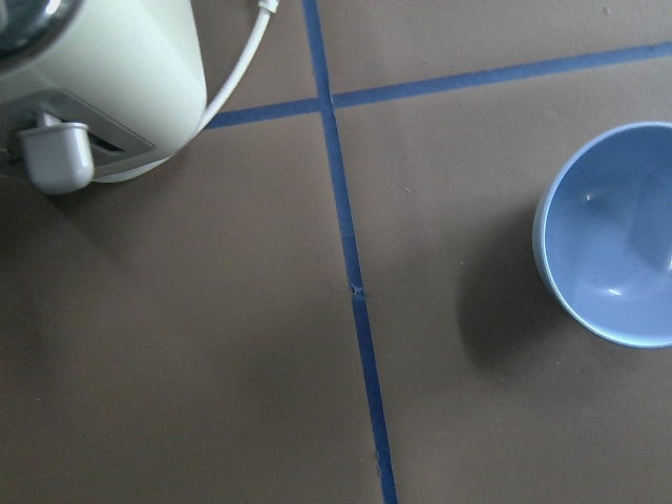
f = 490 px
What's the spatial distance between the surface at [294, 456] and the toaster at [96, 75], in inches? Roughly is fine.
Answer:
11 inches
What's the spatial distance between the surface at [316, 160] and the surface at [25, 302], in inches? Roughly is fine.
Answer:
10 inches
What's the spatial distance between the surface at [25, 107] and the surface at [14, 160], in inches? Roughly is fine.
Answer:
2 inches
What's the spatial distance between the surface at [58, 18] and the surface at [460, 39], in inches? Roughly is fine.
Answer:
11 inches
